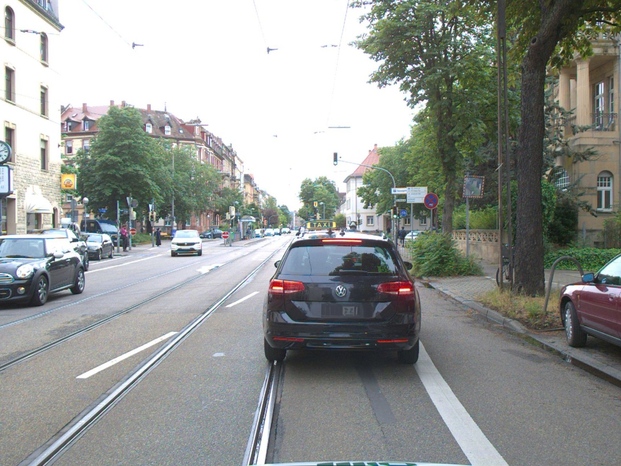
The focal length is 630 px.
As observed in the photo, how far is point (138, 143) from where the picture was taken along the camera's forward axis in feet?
205

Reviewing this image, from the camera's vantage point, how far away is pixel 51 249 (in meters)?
14.9

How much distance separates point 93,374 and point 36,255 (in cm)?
821

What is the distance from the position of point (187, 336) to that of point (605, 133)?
25.2 m

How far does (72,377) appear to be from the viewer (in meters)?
6.58

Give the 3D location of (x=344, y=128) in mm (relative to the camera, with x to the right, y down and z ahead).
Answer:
(2472, -7342, 45993)

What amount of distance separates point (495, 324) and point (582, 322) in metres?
2.30

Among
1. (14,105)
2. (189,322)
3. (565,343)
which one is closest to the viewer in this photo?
(565,343)

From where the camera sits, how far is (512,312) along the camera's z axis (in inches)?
446

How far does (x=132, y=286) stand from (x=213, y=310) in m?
6.09

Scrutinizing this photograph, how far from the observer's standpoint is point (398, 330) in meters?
6.30

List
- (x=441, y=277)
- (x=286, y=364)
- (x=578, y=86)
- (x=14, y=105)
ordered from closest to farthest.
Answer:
(x=286, y=364) < (x=441, y=277) < (x=578, y=86) < (x=14, y=105)

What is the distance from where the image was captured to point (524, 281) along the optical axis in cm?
1255

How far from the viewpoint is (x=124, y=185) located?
6286 centimetres

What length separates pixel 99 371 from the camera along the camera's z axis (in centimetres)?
686

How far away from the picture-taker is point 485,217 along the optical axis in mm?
30915

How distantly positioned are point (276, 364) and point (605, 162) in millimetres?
26332

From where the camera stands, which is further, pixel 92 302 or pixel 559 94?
pixel 559 94

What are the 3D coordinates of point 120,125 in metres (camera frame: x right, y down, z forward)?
(-19.07, -10.28, 63.65)

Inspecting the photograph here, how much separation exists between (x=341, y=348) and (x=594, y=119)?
96.0 feet

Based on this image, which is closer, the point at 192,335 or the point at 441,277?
the point at 192,335

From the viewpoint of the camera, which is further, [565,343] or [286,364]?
[565,343]

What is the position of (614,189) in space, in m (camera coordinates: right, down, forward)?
(13.98, -1.89, 28.26)
